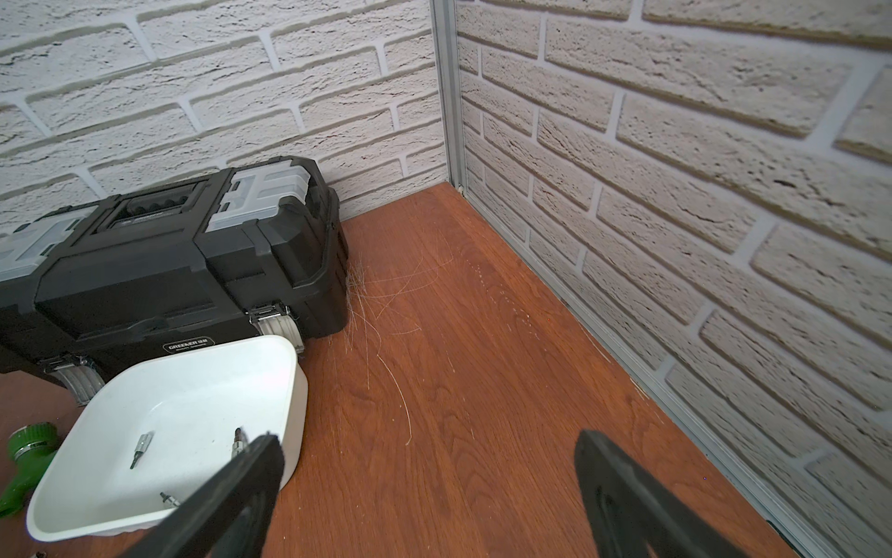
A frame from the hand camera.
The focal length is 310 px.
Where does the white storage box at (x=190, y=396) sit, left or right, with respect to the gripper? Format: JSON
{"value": "left"}
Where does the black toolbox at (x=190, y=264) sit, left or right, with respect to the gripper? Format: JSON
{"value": "left"}
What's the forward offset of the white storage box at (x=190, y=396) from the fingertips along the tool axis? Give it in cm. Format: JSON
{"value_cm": 22.9}
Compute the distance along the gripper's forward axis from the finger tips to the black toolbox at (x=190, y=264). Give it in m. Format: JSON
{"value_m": 0.232}
